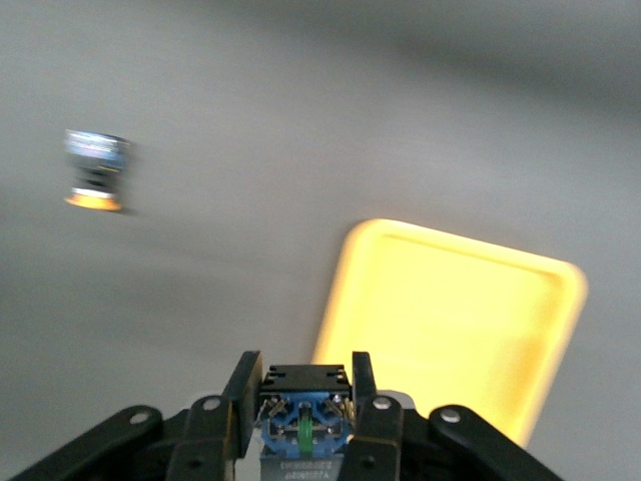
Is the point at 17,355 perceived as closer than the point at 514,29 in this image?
No

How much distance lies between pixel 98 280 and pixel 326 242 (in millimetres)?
267

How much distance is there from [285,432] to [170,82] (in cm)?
38.1

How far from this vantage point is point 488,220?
0.437m

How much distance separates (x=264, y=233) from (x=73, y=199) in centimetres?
21.5

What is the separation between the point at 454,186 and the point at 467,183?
1.5cm

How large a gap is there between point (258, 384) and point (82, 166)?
34.8 cm

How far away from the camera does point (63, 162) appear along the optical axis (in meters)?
0.417

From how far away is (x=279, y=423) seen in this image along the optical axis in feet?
0.458

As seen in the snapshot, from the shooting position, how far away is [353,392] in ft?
0.464

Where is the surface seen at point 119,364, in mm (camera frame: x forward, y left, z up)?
(468, 248, -149)

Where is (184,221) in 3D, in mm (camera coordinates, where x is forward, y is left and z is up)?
(433, 155, 22)

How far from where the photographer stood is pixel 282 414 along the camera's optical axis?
14.3 cm

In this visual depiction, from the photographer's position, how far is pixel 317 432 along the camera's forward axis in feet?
0.463

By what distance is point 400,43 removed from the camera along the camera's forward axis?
0.396 metres

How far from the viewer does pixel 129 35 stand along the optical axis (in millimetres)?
391

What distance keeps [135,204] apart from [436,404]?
431 millimetres

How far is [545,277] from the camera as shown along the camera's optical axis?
443 mm

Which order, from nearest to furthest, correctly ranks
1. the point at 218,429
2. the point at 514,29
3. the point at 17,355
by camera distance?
the point at 218,429 → the point at 514,29 → the point at 17,355

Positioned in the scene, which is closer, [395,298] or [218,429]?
[218,429]

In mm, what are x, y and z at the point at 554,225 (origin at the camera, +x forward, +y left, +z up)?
(439, -264, 18)

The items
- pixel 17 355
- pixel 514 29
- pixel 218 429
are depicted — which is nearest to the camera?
pixel 218 429

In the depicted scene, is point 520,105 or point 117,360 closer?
point 520,105
